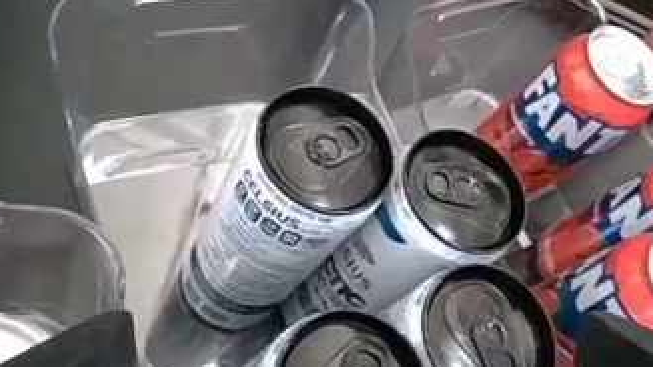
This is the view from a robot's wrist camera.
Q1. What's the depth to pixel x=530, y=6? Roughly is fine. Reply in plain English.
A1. Somewhere near 443 mm.

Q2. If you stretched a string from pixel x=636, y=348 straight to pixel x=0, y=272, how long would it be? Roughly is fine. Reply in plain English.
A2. roughly 269 mm

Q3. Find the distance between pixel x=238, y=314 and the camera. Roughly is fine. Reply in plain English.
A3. Close to 327 mm.

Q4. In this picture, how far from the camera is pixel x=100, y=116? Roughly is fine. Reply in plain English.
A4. I'd say 379 mm.

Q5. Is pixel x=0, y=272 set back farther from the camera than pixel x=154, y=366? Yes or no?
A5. No.

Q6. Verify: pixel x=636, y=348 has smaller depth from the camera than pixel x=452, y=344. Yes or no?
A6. Yes.

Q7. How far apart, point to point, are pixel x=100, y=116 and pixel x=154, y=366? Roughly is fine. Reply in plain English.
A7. 149 mm

